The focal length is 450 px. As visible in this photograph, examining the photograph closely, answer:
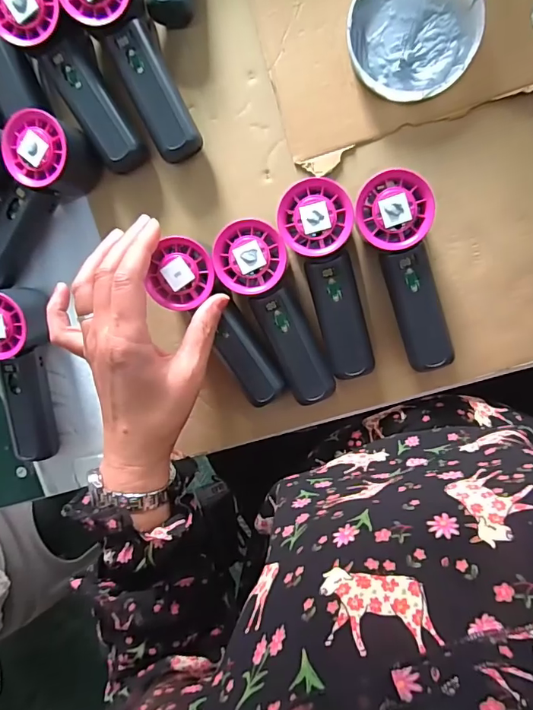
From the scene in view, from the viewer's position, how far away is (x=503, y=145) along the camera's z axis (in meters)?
0.357

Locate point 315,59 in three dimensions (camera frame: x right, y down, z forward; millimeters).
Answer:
(42, -246, 371)

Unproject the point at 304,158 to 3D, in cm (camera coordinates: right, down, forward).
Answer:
(3.3, -16.7, 38.0)

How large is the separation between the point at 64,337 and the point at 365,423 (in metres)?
0.263

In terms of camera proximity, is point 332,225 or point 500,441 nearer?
point 500,441

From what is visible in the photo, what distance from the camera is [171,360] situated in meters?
0.328

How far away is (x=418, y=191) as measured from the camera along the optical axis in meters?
0.327

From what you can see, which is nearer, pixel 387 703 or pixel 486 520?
pixel 387 703

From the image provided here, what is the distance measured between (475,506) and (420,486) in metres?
0.036

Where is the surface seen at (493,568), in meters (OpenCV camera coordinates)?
(0.100, 0.093, 0.195)

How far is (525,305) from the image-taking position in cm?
37.2

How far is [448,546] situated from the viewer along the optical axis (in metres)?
0.206

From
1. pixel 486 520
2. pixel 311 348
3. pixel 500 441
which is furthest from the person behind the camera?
pixel 311 348

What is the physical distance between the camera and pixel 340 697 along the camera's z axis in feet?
0.575

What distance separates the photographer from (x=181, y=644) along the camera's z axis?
13.34 inches

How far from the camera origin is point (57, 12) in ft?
1.146

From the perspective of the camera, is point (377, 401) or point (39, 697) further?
point (39, 697)

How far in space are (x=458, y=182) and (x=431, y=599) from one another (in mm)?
315

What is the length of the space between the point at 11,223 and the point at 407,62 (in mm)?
355

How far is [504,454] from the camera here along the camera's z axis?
0.256 m

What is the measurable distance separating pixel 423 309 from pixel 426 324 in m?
0.013

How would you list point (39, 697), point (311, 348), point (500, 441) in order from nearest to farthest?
point (500, 441) → point (311, 348) → point (39, 697)

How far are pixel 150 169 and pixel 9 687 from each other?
5.107ft
